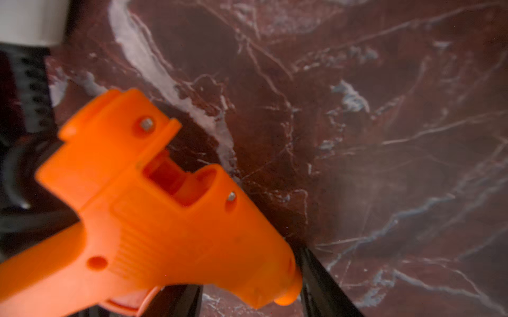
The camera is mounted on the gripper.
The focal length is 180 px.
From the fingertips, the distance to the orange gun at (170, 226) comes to 6 centimeters.
